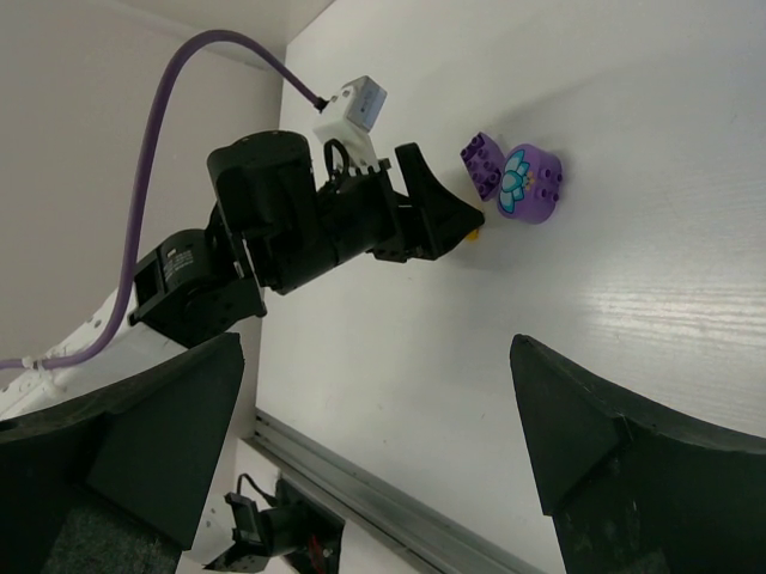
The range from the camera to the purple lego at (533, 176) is 37.8 centimetres.
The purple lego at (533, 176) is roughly 4.7 centimetres across.
